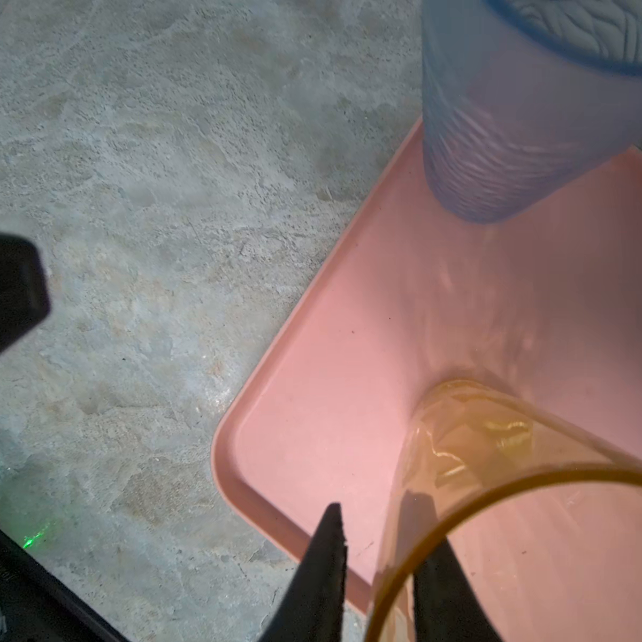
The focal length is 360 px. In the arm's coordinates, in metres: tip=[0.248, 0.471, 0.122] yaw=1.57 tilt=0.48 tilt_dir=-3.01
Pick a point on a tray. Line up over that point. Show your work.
Tray: pixel (616, 306)
Going straight down, the gripper lands at: (370, 523)
Gap right in the image ≈ 0.126 m
Gap up in the image ≈ 0.059 m
Image right, in the arm's axes = (cos(yaw), sin(yaw)) = (cos(1.57), sin(1.57)) = (0.001, 1.000)
Image up, in the arm's axes = (-sin(yaw), cos(yaw)) = (-1.000, 0.001)
Move = gap right · image right + gap up · image up = 0.126 · (0.001, 1.000) + 0.059 · (-1.000, 0.001) = (-0.059, 0.126) m
Target = tip + move = (0.248, 0.471) + (-0.059, 0.126) = (0.189, 0.597) m
Distance to move = √((-0.059)² + 0.126²) = 0.139 m
Lined up to begin with (within 0.02 m)? 0.139 ≥ 0.02, so no
